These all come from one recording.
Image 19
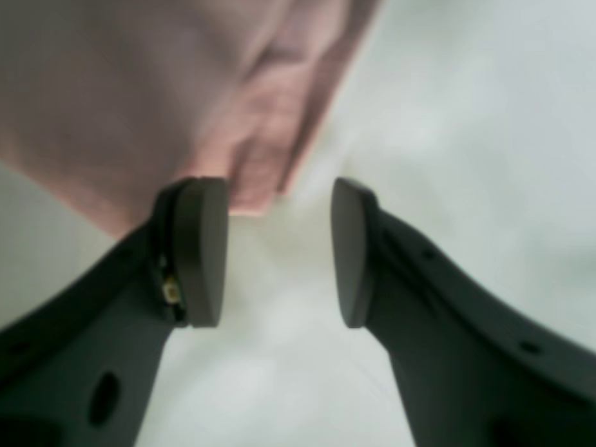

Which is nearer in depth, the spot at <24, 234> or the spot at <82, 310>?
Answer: spot at <82, 310>
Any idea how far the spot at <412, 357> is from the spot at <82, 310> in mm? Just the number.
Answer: 66
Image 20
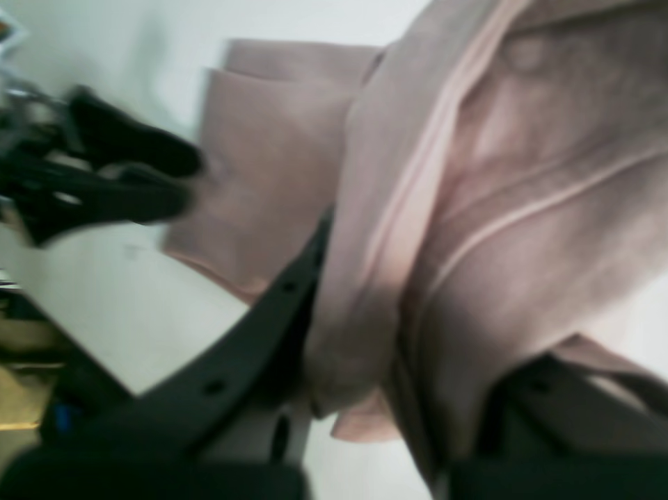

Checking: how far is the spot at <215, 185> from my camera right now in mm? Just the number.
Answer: 322
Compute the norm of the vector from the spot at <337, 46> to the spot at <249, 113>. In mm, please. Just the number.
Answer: 86
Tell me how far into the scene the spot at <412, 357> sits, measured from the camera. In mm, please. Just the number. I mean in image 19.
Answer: 76
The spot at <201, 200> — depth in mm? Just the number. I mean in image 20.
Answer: 327
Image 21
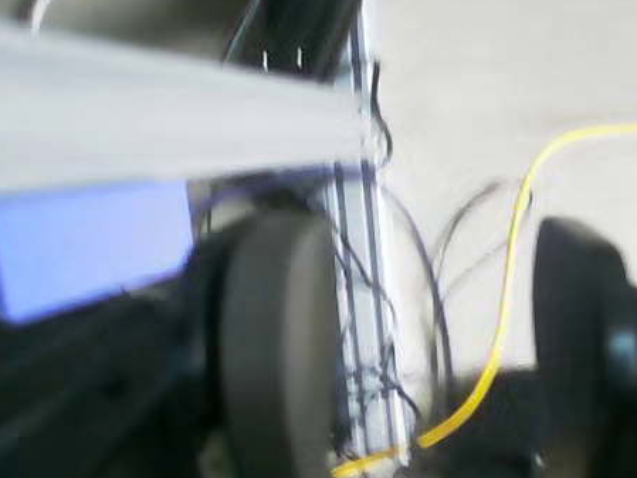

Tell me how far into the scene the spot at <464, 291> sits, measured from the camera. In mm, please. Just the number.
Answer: 874
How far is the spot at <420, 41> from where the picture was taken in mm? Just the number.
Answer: 863
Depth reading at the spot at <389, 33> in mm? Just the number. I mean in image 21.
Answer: 871
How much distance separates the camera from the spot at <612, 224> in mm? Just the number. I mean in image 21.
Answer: 821
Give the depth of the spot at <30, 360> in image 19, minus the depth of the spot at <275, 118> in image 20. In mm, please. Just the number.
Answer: -252
